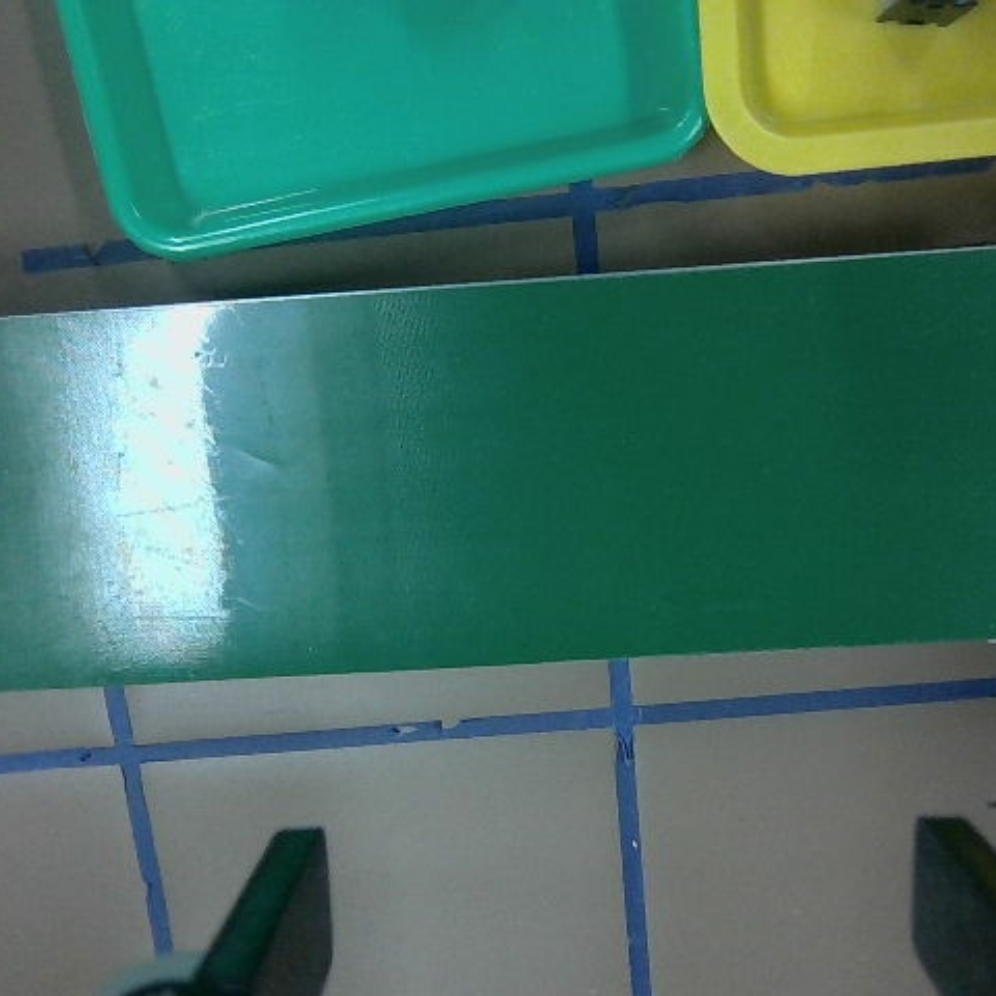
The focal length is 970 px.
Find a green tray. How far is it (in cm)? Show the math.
Pixel: (260, 123)
Endpoints: (90, 129), (700, 129)
Apparent span = 700 − 90 = 610 px
True span ≈ 24.6 cm
Distance = focal length × true span / apparent span = 970 × 24.6 / 610 = 39.1 cm
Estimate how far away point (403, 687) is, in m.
0.464
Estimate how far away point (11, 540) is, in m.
0.379
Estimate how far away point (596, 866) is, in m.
0.482
